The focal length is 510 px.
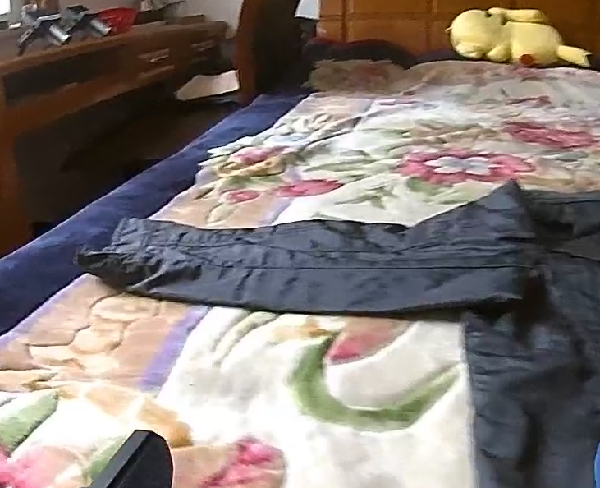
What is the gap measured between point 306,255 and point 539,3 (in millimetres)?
1589

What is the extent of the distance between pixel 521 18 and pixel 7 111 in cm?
149.2

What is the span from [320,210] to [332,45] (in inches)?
46.01

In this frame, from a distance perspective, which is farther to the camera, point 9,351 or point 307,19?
point 307,19

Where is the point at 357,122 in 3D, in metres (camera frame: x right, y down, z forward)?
(0.107, -0.240, 0.968)

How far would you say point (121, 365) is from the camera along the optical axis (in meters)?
0.34

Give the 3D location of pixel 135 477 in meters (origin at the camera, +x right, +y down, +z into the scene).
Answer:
(-0.035, 0.046, 0.091)

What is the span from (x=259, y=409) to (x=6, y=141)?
1.00 meters

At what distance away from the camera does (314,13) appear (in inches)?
70.08

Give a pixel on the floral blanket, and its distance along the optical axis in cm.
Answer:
[311,401], 29.5 cm

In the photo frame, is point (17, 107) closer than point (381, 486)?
No

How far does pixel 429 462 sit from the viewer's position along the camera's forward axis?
24.0 centimetres

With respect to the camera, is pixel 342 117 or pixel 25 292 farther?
pixel 342 117

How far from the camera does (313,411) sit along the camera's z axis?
28.7cm

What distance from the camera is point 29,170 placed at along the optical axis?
1.12 metres

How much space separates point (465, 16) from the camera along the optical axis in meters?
1.46

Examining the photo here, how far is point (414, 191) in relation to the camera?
0.61 meters

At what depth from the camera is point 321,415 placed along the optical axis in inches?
11.13
